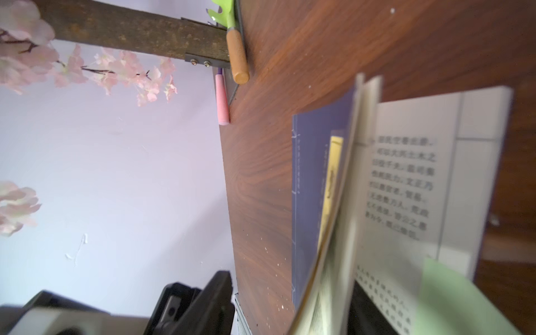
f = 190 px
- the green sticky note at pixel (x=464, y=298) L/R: right
